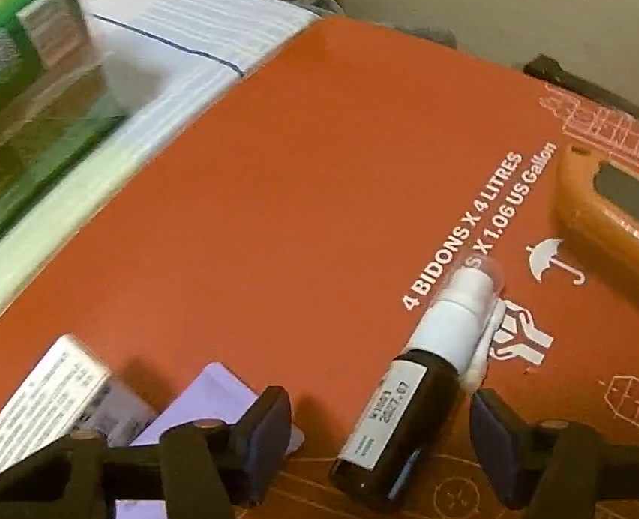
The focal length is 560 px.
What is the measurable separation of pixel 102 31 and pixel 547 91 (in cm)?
29.3

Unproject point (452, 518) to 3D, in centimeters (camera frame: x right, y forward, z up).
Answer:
(3.9, 15.6, -8.0)

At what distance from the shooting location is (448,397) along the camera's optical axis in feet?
0.534

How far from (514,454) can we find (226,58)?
0.271 metres

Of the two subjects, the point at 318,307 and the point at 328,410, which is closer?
the point at 328,410

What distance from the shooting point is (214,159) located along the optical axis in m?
0.261

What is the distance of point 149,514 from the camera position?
0.491 feet

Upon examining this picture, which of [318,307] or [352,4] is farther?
[352,4]

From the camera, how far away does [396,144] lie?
24.9 centimetres

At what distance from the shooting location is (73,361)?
0.164 metres

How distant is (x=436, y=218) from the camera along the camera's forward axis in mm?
222

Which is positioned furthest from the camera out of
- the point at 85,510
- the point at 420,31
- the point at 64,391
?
the point at 420,31

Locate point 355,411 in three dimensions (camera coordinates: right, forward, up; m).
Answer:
(0.011, 0.182, -0.051)

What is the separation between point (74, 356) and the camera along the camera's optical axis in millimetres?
165

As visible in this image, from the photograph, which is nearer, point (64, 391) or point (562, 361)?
point (64, 391)

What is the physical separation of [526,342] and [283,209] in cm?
11.3

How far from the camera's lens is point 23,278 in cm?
23.7

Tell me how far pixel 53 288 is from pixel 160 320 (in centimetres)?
6.0

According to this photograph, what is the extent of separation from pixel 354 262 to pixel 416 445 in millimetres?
83

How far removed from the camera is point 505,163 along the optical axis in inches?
9.19

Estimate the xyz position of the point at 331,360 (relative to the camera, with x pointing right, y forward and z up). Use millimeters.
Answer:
(4, 194, -35)

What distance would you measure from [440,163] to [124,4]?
0.921ft

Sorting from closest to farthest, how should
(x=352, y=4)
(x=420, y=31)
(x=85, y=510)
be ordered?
(x=85, y=510) → (x=420, y=31) → (x=352, y=4)
